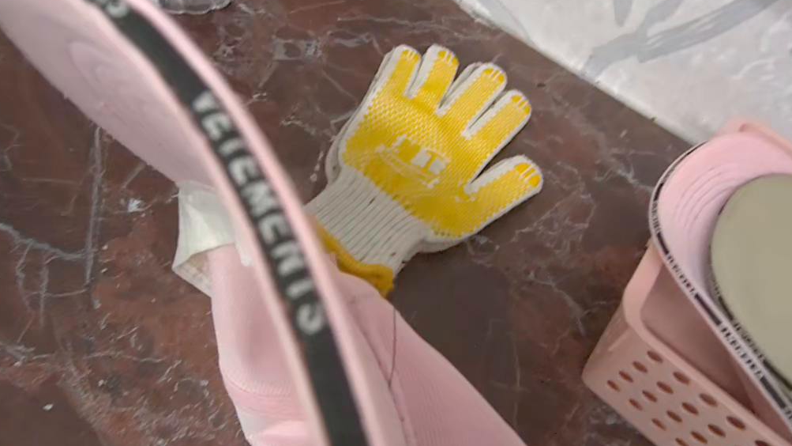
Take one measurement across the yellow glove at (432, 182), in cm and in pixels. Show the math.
Real size ≈ 13.3 cm
Edge pixels: (369, 88), (468, 235)
Size in pixels = √((468 - 369)² + (235 - 88)²) = 177 px
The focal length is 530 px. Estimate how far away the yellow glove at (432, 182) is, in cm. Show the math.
Distance = focal length × real size / size in pixels = 530 × 13.3 / 177 = 39.8 cm
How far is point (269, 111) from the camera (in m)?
0.420
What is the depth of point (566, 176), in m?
0.431
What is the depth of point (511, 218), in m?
0.398
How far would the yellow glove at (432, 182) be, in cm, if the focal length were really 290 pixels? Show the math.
Distance = focal length × real size / size in pixels = 290 × 13.3 / 177 = 21.8 cm
